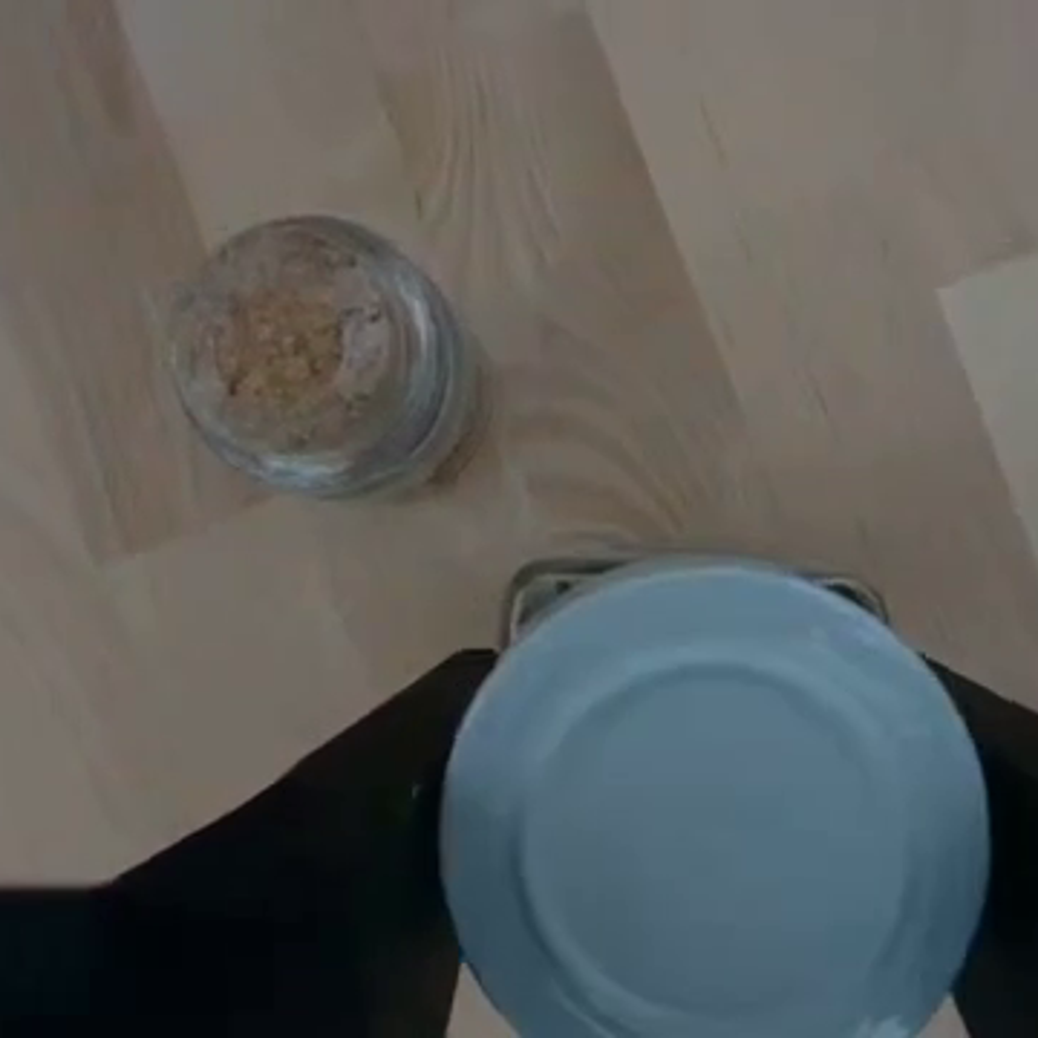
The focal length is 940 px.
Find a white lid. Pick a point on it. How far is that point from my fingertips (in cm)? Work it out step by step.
Where the fingertips would meet: at (691, 693), depth ≈ 11.0 cm
White lid: at (716, 794), depth ≈ 7.3 cm
Ahead = object depth − fingertip depth = 7.3 − 11.0 = -3.7 cm
Right of the fingertips ≈ -0.1 cm
Down from the fingertips ≈ 0.2 cm
Straight-line distance = √(ahead² + right² + down²) = √((-3.7)² + (-0.1)² + 0.2²) = 3.7 cm
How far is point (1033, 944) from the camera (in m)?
0.07
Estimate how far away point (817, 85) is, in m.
0.18
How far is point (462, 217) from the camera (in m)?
0.18
